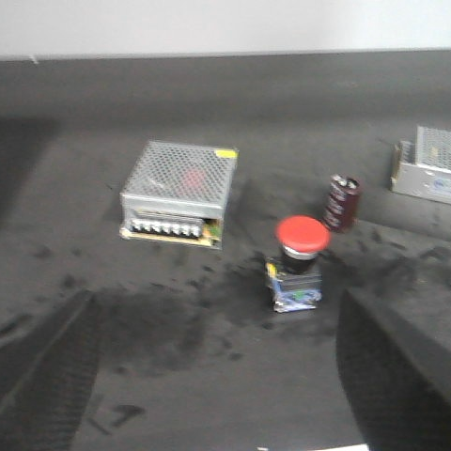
A curtain drawn across the picture starting from the left side would cover which first, the dark stain or the red cap near x=302, y=234?

the dark stain

Would sliding the dark stain rightward in the image start closing the horizontal gap to the red cap near x=302, y=234?

yes

